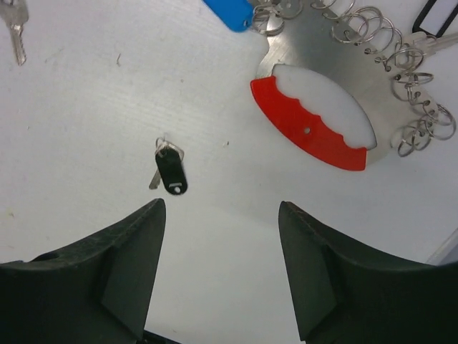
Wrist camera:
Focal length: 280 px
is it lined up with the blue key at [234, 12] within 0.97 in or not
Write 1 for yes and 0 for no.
0
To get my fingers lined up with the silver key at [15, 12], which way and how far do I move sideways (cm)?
16.8 cm to the left
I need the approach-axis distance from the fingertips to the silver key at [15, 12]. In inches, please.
~6.3 in
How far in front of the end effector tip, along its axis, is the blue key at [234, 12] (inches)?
~5.4 in
